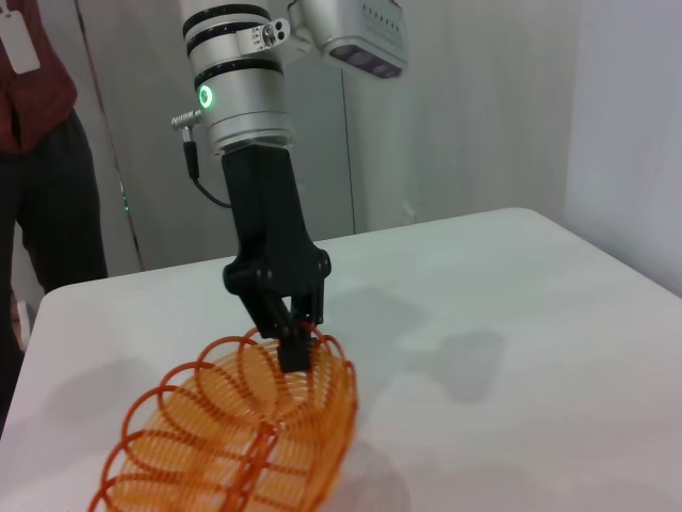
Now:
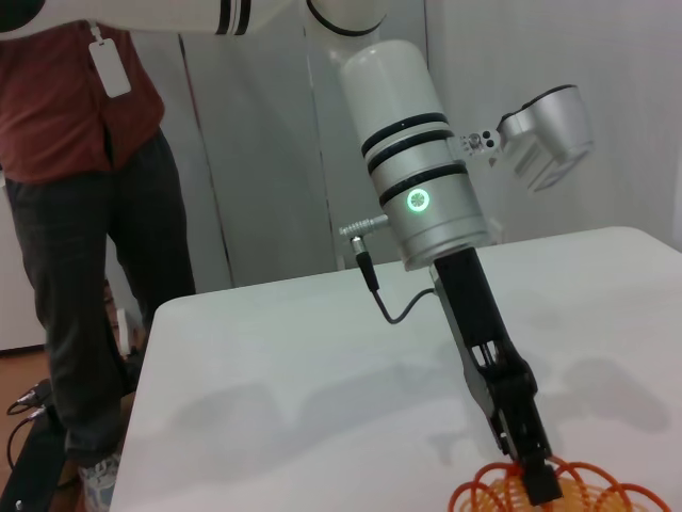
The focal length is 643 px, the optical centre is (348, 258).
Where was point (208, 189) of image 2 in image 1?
[114, 174]
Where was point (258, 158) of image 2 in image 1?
[167, 141]
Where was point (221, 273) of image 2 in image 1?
[130, 262]
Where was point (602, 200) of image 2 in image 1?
[503, 182]
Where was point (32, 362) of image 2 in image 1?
out of view
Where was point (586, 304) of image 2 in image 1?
[479, 282]
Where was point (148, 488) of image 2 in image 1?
[23, 483]
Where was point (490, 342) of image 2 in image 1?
moved
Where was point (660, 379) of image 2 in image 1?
[543, 351]
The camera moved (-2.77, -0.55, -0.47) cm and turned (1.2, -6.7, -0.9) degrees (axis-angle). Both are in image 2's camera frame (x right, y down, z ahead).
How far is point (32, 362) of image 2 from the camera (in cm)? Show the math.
In image 1: out of view, so can't triangulate
Estimated depth ≈ 218.1 cm
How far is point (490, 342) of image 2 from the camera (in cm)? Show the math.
In image 1: it moved, so can't triangulate
Estimated depth ≈ 39.1 cm
